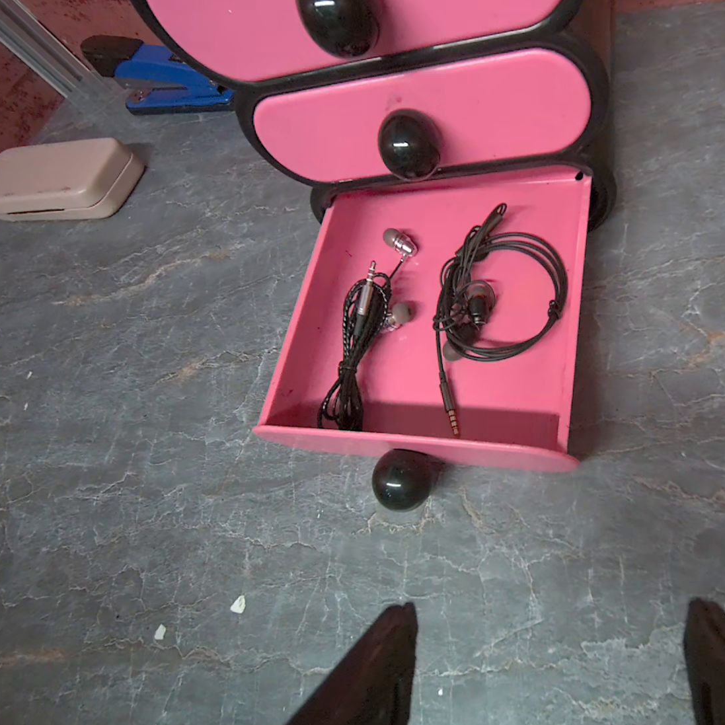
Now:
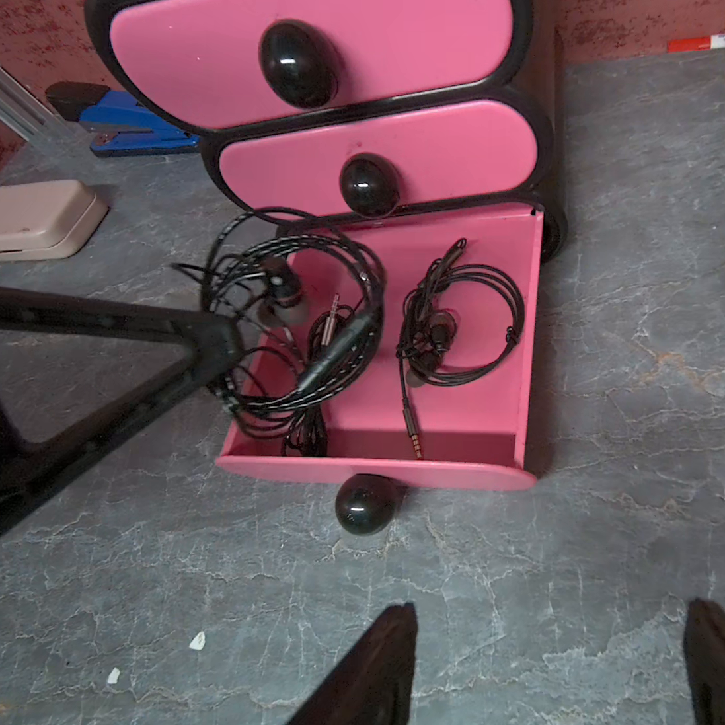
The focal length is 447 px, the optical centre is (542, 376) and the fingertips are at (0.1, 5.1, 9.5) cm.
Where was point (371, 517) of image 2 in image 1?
[407, 493]
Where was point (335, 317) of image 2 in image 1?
[370, 285]
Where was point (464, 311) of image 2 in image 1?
[505, 282]
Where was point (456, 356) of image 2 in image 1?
[495, 330]
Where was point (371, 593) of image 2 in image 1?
[406, 569]
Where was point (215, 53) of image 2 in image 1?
out of view
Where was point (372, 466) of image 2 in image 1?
[408, 442]
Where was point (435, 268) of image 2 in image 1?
[474, 236]
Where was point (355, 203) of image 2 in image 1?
[393, 164]
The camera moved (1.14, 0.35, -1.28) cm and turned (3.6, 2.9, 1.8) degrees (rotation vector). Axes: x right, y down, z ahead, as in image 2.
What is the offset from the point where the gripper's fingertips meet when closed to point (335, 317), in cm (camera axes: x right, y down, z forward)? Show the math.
Match in image 1: (370, 285)
Lens distortion: small
Without the rotation = (370, 285) rotated by (-3.6, -2.9, -1.8) degrees = (343, 318)
Disparity in x = 343 - 335 = 8 px, too small to triangulate
Depth ≈ 28.2 cm
Right of the camera ≈ -13.1 cm
Down from the camera ≈ -3.5 cm
From the fingertips = (right, down, depth) - fingertips = (-13.1, -3.5, 28.2) - (0.1, 5.1, 9.5) = (-13.2, -8.6, 18.7) cm
Is that point where the fingertips would close? no
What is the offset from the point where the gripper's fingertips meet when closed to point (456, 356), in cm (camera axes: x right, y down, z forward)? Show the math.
Match in image 1: (495, 330)
Lens distortion: small
Without the rotation = (495, 330) rotated by (-3.6, -2.9, -1.8) degrees = (471, 360)
Disparity in x = 471 - 456 = 15 px
Pixels from centre = 471 - 542 = -71 px
Depth = (focal length · move right - pixels from centre · move ahead) / disparity = (447 · 1.14 - (-71) · (-1.28)) / 15 = (509.58 - 90.88) / 15 = 418.7 / 15 = 27.9 cm
Right of the camera = (x - centre x) · depth / focal length = (456 - 542) · 27.9 / 447 = -5.4 cm
Down from the camera = (y - centre y) · depth / focal length = (356 - 376) · 27.9 / 447 = -1.2 cm
From the fingertips = (right, down, depth) - fingertips = (-5.4, -1.2, 27.9) - (0.1, 5.1, 9.5) = (-5.5, -6.3, 18.4) cm
Is that point where the fingertips would close? no
